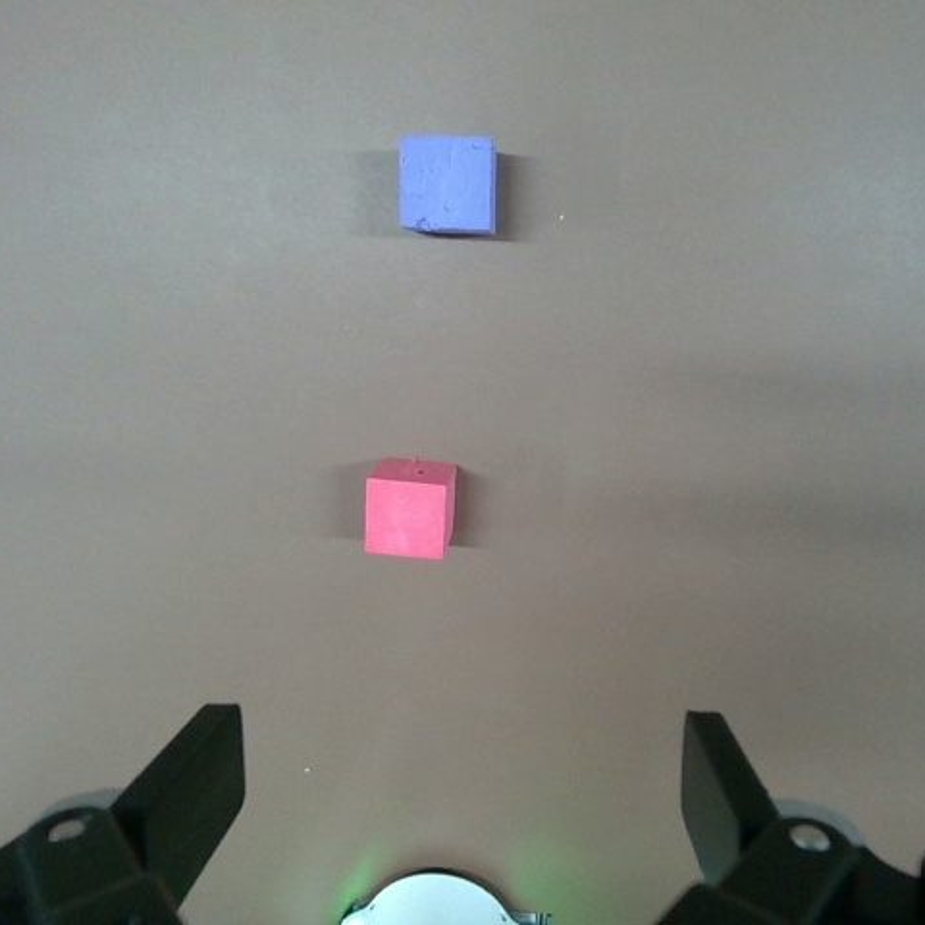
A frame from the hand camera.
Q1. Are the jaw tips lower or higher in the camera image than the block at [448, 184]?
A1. lower

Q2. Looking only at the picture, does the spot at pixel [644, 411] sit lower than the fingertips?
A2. no

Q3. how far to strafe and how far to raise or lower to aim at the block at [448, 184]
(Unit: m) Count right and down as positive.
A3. (-0.032, -0.223)

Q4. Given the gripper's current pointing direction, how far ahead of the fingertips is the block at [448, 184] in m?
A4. 0.352

